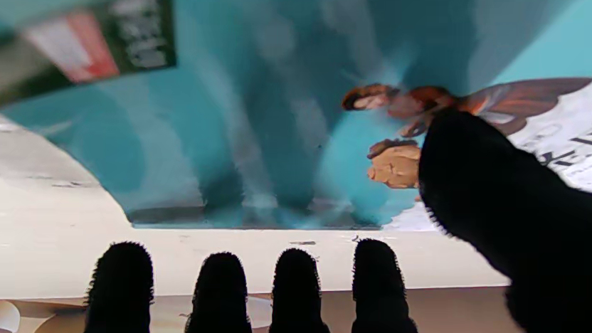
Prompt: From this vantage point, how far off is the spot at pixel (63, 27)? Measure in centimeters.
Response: ~8 cm.

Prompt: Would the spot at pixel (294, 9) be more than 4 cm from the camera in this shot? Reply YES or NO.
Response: YES.

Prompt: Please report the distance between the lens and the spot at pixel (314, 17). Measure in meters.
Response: ~0.08 m.

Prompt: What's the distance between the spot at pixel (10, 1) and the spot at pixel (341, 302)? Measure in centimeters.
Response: ~53 cm.

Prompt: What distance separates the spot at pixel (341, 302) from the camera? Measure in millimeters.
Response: ~539 mm.

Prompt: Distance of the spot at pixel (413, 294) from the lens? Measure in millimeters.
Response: ~552 mm.

